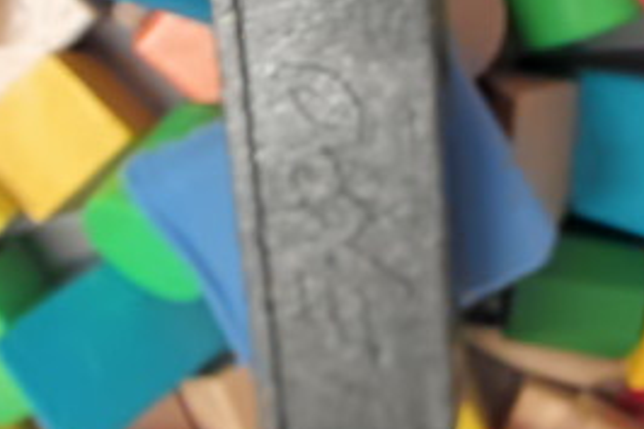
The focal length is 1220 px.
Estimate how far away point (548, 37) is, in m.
0.347
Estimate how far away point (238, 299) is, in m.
0.334
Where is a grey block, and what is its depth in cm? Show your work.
Position in the image: (328, 27)
Edges: (237, 203), (445, 191)
Apparent span = sqrt((445 - 237)^2 + (203 - 191)^2) = 208 px
Physical span: about 4.9 cm
Depth = focal length * physical span / apparent span = 1220 * 4.9 / 208 = 28.7 cm
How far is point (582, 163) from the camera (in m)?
0.371
